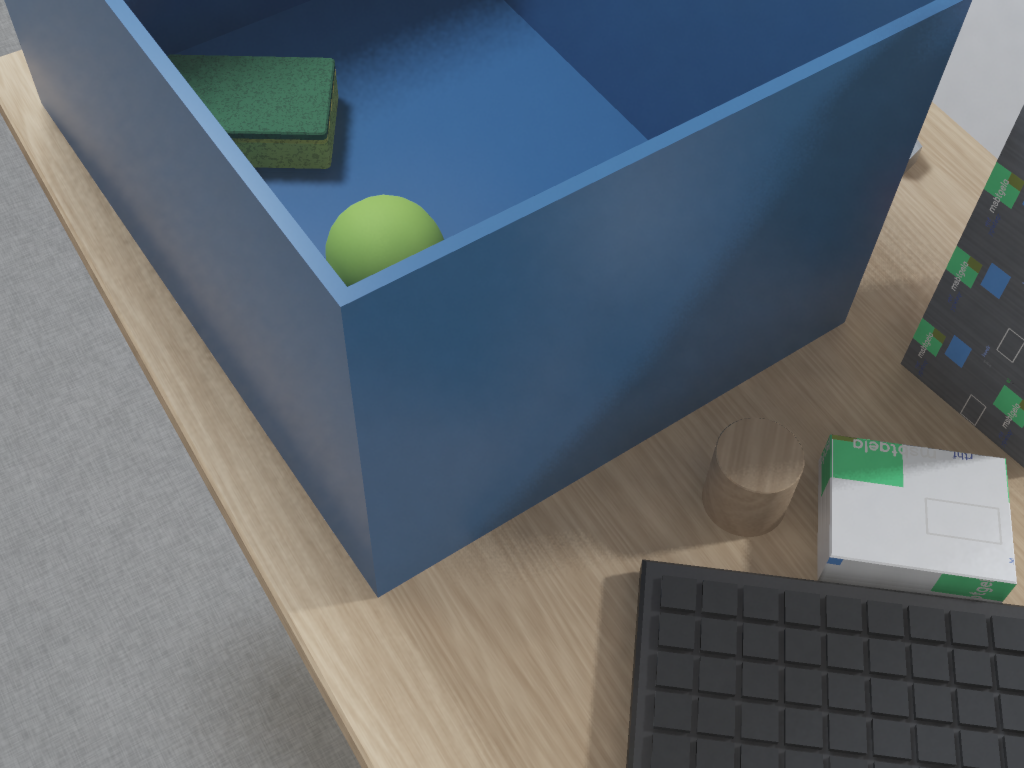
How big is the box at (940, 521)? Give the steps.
Actual size: about 8.9 cm
Edges: (818, 506), (1011, 530)
Size in pixels = sqrt((1011 - 818)^2 + (530 - 506)^2) = 194 px
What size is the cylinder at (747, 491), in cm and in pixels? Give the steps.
Actual size: about 5.8 cm
Edges: (734, 533), (771, 421)
Size in pixels = sqrt((771 - 734)^2 + (533 - 421)^2) = 118 px
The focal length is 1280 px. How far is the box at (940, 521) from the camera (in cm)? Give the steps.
Depth = focal length * actual size / size in pixels = 1280 * 8.9 / 194 = 58.7 cm
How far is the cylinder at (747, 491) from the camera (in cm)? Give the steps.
Depth = focal length * actual size / size in pixels = 1280 * 5.8 / 118 = 62.9 cm
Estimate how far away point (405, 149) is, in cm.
76.7
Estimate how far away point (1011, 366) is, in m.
0.622
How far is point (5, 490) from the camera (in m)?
1.349
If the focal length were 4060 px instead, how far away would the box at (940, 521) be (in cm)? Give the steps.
Depth = focal length * actual size / size in pixels = 4060 * 8.9 / 194 = 186.3 cm
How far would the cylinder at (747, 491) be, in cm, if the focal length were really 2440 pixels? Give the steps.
Depth = focal length * actual size / size in pixels = 2440 * 5.8 / 118 = 119.9 cm
